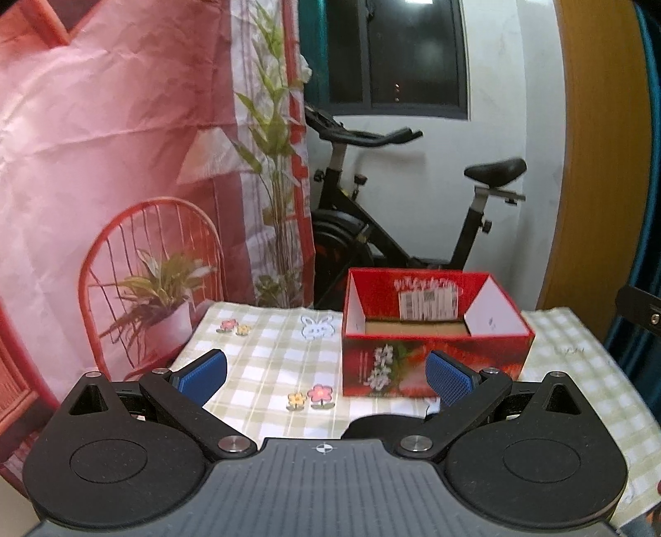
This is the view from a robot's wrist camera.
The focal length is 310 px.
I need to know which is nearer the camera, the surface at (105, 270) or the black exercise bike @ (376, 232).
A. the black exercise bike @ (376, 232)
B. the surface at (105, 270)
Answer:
B
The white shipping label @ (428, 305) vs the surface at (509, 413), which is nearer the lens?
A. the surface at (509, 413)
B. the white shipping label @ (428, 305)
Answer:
A
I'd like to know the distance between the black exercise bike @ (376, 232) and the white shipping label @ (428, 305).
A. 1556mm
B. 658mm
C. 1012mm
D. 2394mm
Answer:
B
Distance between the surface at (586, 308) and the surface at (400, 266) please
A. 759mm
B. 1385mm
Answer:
A
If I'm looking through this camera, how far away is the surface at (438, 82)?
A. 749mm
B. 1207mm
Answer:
B
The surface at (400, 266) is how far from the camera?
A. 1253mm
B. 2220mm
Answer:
A
